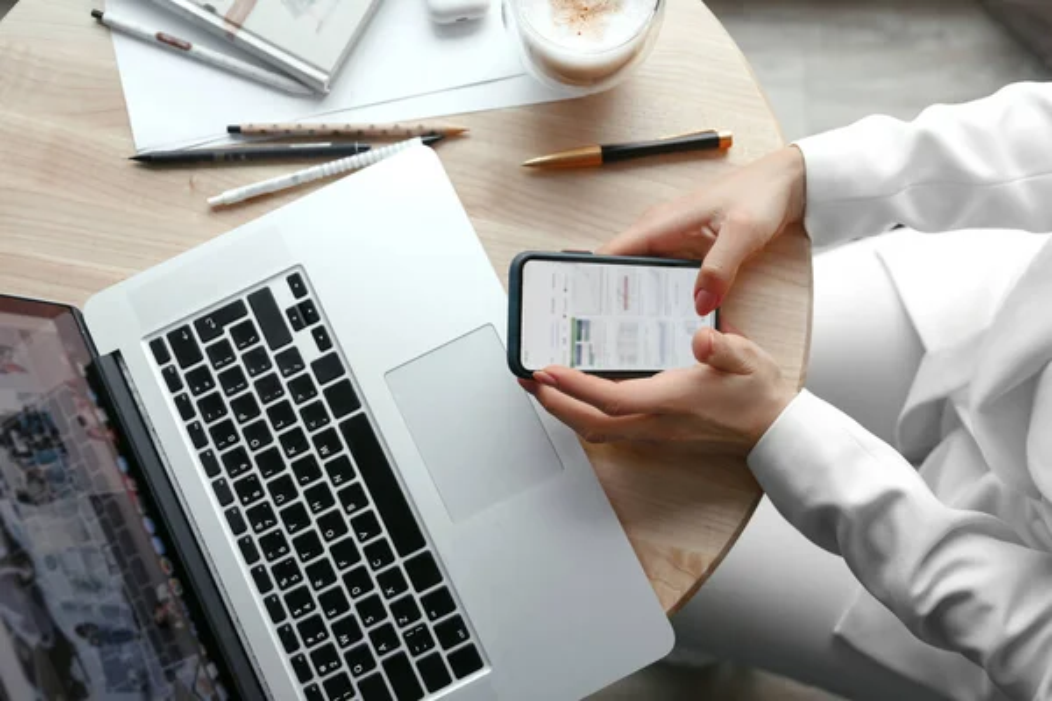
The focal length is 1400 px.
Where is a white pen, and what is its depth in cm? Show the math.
Location: (316, 172)
Opposite edges: (209, 204), (440, 135)
Span in the image = √((440 − 209)² + (204 − 135)²) = 241 px
Real span ≈ 15.7 cm
Distance = focal length × real span / span in the image = 1400 × 15.7 / 241 = 91.2 cm
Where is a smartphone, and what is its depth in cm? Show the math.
Location: (602, 312)
Opposite edges: (509, 311), (716, 316)
Span in the image = √((716 − 509)² + (316 − 311)²) = 207 px
Real span ≈ 12.8 cm
Distance = focal length × real span / span in the image = 1400 × 12.8 / 207 = 86.6 cm
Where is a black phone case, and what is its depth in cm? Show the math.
Location: (570, 260)
Opposite edges: (509, 314), (700, 263)
Span in the image = √((700 − 509)² + (314 − 263)²) = 198 px
Real span ≈ 12.1 cm
Distance = focal length × real span / span in the image = 1400 × 12.1 / 198 = 85.6 cm
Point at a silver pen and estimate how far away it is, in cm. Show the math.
Location: (202, 53)
Opposite edges: (92, 13), (314, 93)
Span in the image = √((314 − 92)² + (93 − 13)²) = 236 px
Real span ≈ 15.6 cm
Distance = focal length × real span / span in the image = 1400 × 15.6 / 236 = 92.5 cm
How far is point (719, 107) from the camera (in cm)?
92.1
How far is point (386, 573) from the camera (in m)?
0.85
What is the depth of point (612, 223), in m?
0.91
